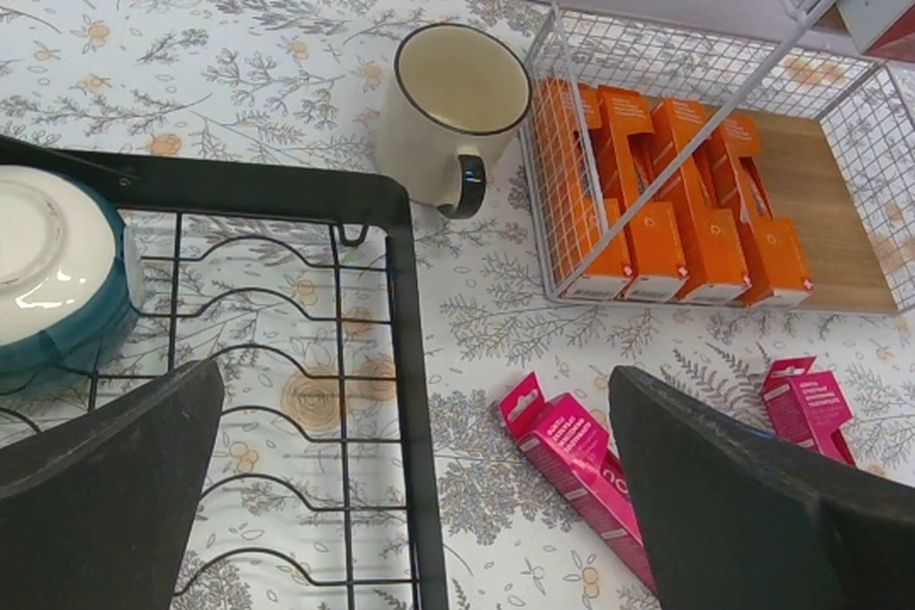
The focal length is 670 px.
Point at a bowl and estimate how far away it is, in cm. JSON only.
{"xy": [16, 281], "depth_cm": 28.5}
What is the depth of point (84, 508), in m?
0.090
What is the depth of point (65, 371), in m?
0.315
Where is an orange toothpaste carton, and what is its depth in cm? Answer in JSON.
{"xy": [657, 259], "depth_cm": 43.1}
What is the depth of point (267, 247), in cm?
41.9
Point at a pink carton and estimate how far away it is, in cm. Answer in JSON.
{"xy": [808, 408], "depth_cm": 42.9}
